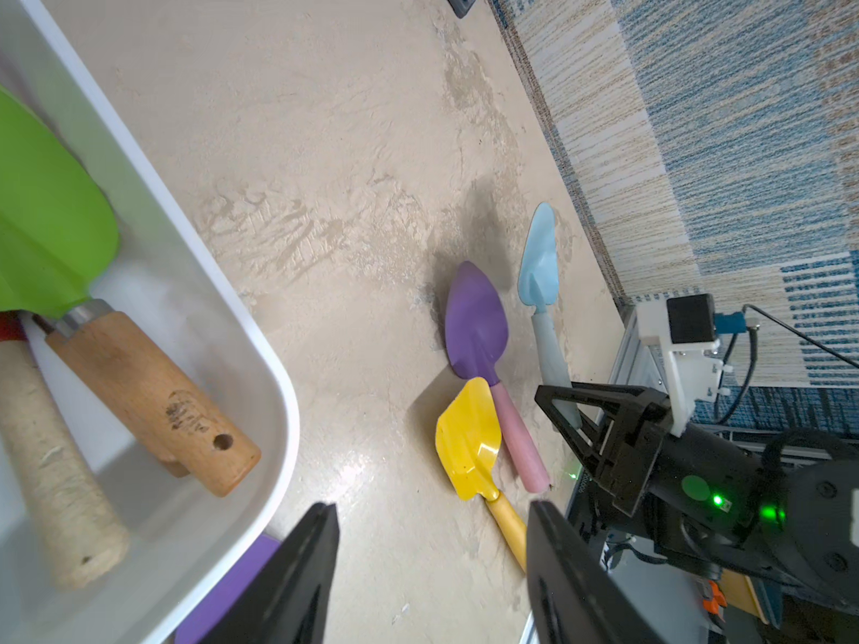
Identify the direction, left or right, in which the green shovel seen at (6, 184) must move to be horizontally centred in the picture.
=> Right.
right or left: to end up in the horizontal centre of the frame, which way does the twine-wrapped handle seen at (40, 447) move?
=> Right.
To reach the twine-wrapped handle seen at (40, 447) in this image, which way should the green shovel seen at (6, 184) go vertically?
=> Down.
